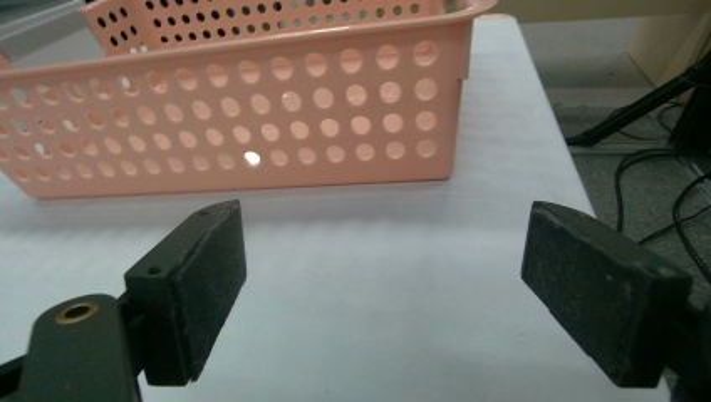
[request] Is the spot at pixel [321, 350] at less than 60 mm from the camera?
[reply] No
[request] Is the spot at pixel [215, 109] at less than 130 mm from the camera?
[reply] No
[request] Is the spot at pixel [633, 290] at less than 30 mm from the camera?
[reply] No
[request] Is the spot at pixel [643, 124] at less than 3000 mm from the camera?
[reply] Yes
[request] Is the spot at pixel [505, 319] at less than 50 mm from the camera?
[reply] No
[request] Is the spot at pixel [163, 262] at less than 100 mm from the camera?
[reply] Yes
